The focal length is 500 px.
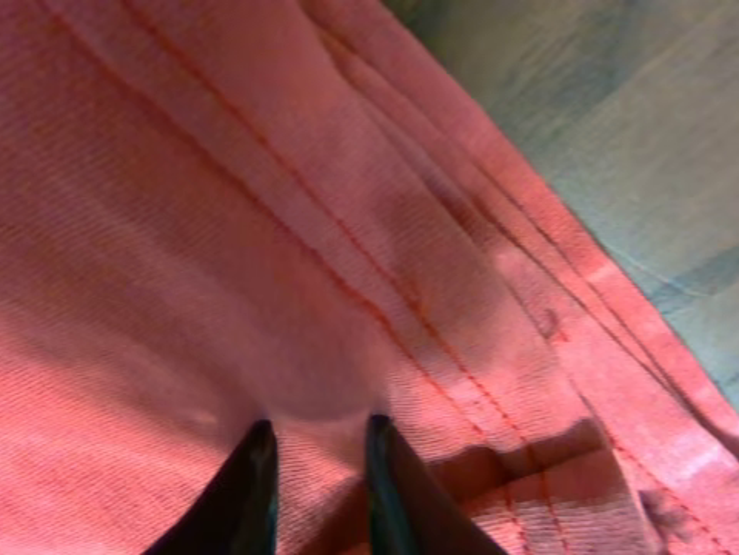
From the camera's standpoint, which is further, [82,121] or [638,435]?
[638,435]

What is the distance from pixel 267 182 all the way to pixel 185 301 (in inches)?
0.91

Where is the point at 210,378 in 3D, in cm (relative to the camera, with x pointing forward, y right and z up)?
(8.4, -2.7, -1.7)

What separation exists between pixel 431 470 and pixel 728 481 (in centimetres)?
5.6

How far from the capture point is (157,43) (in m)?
0.061

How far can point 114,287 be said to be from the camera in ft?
0.243

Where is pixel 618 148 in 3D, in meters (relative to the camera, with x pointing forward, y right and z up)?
(0.075, 0.035, 0.018)

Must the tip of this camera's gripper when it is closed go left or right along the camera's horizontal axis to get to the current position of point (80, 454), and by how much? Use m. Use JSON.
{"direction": "left", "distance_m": 0.045}

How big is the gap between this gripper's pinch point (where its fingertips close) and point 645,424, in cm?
6.0

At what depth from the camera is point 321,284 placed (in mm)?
79

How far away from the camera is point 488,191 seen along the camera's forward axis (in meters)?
0.076

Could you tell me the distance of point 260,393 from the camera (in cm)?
8.5

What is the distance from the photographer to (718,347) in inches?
3.58

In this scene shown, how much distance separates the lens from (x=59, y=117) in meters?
0.062

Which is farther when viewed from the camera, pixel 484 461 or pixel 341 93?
pixel 484 461

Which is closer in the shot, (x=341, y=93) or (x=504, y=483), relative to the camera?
(x=341, y=93)

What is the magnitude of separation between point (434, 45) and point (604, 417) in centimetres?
7.0

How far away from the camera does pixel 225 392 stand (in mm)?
85

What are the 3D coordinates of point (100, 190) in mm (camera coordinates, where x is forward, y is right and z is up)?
(67, -38, 12)

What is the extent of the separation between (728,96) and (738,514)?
0.080 m

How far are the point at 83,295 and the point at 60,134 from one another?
2.5cm

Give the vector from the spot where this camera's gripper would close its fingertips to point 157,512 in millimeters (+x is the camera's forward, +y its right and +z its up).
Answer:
(3, -33, -14)

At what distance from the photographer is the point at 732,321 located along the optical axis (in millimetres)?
89
